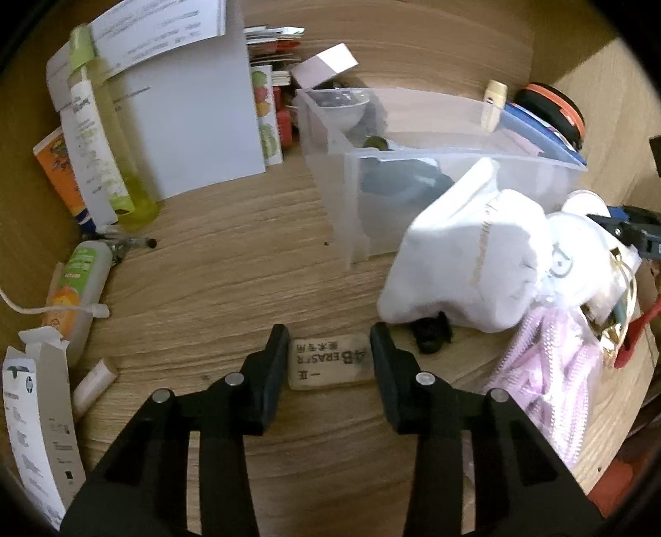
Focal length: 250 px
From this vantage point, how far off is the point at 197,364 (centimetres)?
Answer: 11.8 centimetres
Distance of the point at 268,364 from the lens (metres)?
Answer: 0.087 metres
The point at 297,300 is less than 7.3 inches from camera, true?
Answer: Yes
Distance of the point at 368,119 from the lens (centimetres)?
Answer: 23.3 centimetres
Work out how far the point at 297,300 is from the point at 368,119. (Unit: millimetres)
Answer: 203 millimetres
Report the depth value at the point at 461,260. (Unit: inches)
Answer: 4.1 inches
